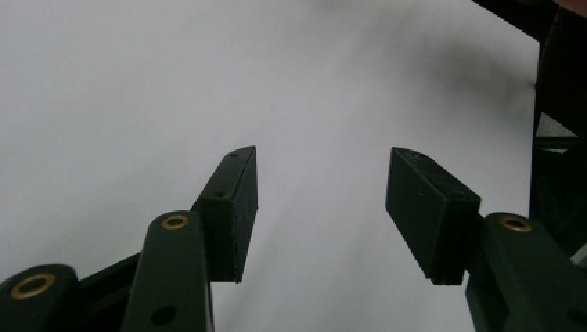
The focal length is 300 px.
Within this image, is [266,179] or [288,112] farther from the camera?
[288,112]

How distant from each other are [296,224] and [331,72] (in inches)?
5.50

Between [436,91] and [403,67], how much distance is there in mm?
39

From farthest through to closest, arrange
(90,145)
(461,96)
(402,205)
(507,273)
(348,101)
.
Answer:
(461,96), (348,101), (90,145), (402,205), (507,273)

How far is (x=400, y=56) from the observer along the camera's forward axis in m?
0.295

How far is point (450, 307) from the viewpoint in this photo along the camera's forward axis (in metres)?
0.188

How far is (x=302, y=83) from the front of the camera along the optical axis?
242 mm

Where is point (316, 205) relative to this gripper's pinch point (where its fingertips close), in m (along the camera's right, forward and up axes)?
(0.005, 0.084, -0.024)

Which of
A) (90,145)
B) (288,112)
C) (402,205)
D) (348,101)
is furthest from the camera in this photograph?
(348,101)

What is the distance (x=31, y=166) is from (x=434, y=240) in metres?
0.196

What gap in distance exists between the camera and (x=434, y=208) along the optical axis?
7.9 cm

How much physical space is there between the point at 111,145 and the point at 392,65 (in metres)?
0.243

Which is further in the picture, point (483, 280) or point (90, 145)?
point (90, 145)

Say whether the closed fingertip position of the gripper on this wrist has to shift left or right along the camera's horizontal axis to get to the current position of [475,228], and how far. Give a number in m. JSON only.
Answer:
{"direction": "right", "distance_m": 0.036}

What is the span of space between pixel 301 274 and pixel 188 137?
0.110 meters

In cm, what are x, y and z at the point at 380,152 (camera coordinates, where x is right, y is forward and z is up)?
(6.6, 23.0, 1.0)

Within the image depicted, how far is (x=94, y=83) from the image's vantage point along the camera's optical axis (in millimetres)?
192

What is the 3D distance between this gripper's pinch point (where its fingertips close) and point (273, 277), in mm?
85

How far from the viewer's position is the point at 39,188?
0.512 feet

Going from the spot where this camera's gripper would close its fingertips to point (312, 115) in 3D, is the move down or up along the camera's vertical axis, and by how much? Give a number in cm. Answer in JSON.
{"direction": "up", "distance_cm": 4.1}

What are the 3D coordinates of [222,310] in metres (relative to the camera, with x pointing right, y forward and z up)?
(-0.037, 0.153, -0.074)

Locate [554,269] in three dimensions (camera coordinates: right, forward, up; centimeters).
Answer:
(5.0, 5.8, -2.0)

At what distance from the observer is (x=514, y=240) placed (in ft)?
0.214

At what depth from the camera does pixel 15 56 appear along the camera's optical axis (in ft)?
0.612

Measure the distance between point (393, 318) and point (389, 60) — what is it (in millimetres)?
224

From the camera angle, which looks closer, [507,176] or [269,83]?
[269,83]

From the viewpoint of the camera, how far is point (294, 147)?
211 millimetres
